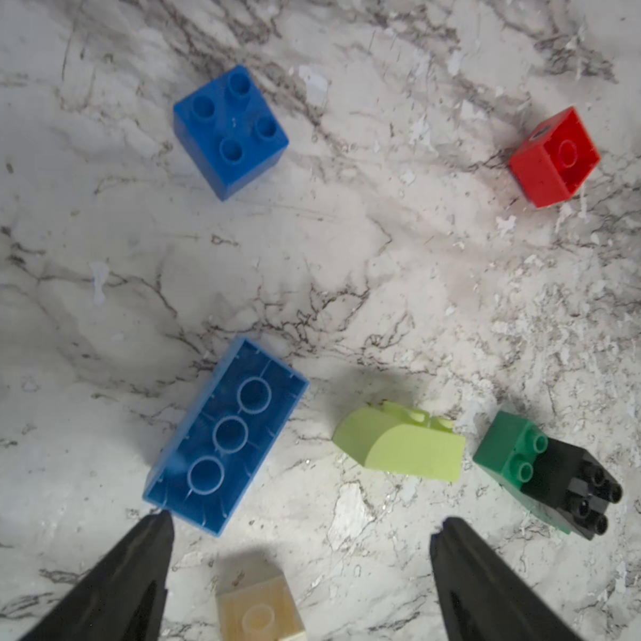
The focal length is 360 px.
Operator: From the gripper's perspective, how far above or below its aim is the blue square brick at [228, 130]? Use a full sentence.
Robot: Relative to where the jaws point in the wrist view, the blue square brick at [228, 130] is 3.5 inches up.
Operator: remaining fingertip advance to the blue square brick at [228, 130]? Use a full sentence.
Robot: In the gripper's forward direction, the gap from the tips to the blue square brick at [228, 130] measures 3.4 inches.
Operator: am i left of the blue square brick at [228, 130]
(Y/N)
Robot: N.
